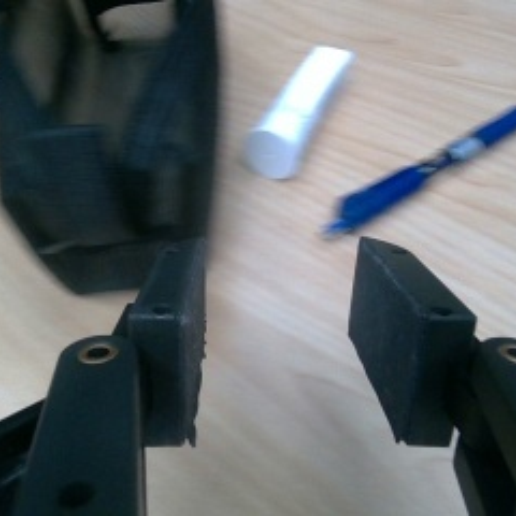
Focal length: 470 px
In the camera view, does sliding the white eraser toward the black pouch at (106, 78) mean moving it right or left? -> Left
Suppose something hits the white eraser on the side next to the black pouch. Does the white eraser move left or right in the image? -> Right
